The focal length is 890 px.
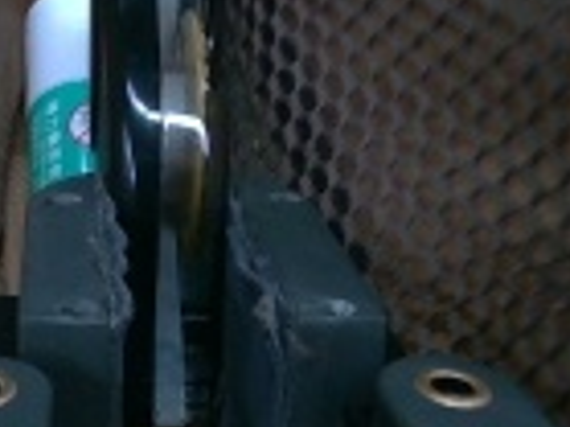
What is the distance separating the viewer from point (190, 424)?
0.291 feet

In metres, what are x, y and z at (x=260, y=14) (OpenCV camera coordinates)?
(-0.004, -0.027, 0.120)

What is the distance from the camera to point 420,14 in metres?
0.11

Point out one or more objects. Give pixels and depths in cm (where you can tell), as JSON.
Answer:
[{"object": "mesh pocket", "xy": [498, 117]}, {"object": "green label", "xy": [59, 104], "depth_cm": 16.1}]

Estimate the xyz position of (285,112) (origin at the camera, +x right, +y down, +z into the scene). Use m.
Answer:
(-0.001, -0.013, 0.120)

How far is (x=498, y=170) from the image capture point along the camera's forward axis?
104 millimetres

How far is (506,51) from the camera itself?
0.10 metres

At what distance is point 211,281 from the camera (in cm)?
9.2

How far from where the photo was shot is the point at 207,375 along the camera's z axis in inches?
3.57

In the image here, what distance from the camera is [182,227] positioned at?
9.1 cm

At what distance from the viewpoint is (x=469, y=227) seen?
0.11 metres
